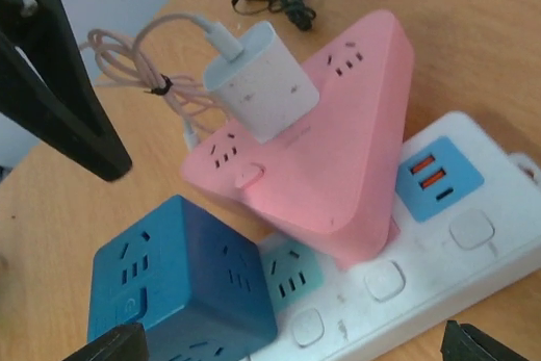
Which side should I shove the blue plug cube at 180,274 from, right or left, so it slides out of the frame across the more distant side edge?
Options: left | right
Answer: left
After trading the spots of the blue plug cube at 180,274 and the pink power strip, which way would the pink power strip have moved in the picture, left or right?
Options: right | left
Answer: left
